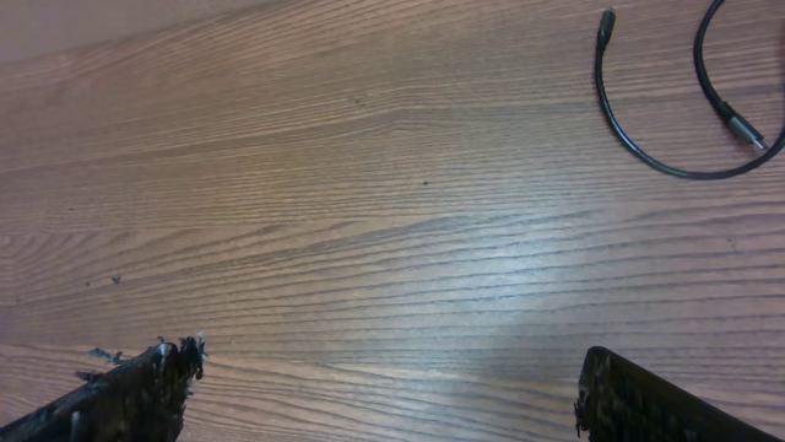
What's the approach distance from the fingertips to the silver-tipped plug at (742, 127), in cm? Something like 20 centimeters.
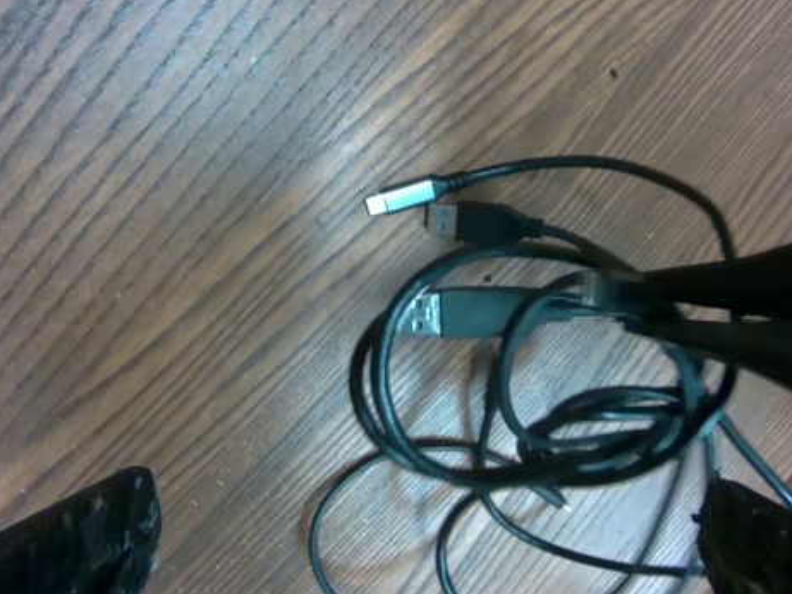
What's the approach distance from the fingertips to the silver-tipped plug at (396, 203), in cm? Something like 16 centimeters.
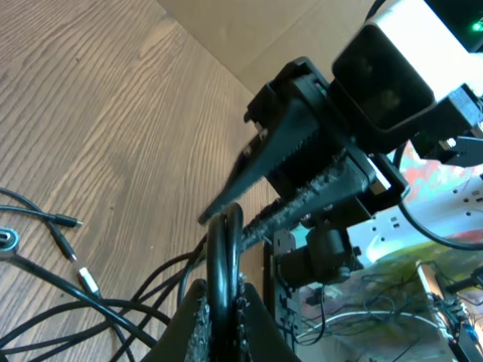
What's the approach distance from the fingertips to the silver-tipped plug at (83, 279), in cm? Something like 20 centimeters.
